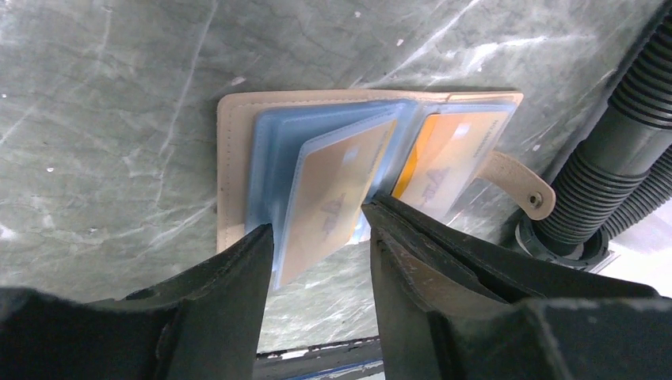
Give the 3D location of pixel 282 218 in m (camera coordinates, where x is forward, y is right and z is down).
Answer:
(0.160, -0.025, 0.012)

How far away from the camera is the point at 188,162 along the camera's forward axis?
12.5 cm

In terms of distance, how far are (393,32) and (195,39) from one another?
0.069 metres

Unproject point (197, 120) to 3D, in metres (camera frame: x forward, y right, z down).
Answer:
(0.115, -0.047, -0.024)

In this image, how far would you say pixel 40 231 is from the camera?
0.119 m

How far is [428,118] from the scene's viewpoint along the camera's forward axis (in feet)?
0.529

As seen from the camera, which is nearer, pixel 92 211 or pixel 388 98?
pixel 92 211

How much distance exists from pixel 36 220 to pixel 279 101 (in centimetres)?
9.2

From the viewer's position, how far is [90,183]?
114 millimetres

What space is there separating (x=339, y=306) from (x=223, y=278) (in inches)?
8.47

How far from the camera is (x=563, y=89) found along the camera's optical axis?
0.203 metres

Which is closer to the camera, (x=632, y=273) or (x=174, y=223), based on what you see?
(x=174, y=223)

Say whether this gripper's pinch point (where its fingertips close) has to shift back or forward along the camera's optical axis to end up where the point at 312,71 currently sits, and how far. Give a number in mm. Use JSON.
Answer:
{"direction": "back", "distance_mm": 28}

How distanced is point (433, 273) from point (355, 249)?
0.454ft

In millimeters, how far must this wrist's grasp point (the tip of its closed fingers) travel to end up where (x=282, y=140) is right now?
44

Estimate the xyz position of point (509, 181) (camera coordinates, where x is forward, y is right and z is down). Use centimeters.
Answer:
(21.6, 11.1, -0.7)

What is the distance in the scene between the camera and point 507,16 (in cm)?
14.4

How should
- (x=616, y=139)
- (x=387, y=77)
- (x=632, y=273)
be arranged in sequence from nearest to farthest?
(x=387, y=77)
(x=616, y=139)
(x=632, y=273)

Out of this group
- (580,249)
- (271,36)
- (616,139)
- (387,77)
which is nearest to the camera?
(271,36)

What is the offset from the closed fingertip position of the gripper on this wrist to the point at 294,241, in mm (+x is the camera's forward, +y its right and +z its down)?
(26, -15, 8)

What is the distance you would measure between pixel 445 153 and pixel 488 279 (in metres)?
0.077

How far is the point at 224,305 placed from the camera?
0.270ft

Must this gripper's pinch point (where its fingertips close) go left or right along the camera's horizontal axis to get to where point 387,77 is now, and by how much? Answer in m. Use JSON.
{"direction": "right", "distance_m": 0.027}

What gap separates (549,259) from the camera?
0.937 ft

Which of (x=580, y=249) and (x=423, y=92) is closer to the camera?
(x=423, y=92)

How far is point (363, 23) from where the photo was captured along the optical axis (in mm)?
117

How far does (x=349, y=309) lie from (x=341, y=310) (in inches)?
0.44
